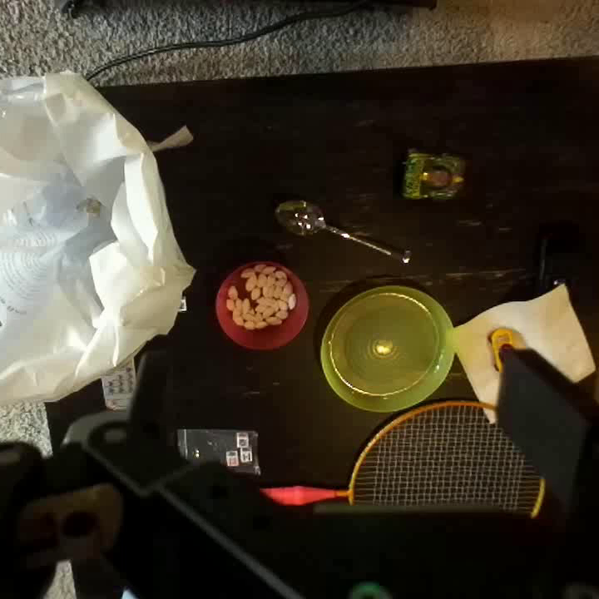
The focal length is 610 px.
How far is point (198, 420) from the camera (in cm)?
89.5
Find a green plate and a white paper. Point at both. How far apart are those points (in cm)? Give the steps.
Green plate: pixel (387, 332), depth ~ 84.9 cm
White paper: pixel (552, 329), depth ~ 84.7 cm
Offset in the image plane ~ 22.9 cm
Depth offset = 84.9 - 84.7 = 0.2 cm
Total distance = sqrt(offset in the image plane**2 + depth offset**2) = sqrt(22.9**2 + 0.2**2) = 22.9 cm
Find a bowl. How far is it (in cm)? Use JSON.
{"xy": [263, 339], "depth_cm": 85.0}
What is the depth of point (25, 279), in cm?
68.4
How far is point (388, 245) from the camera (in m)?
0.818
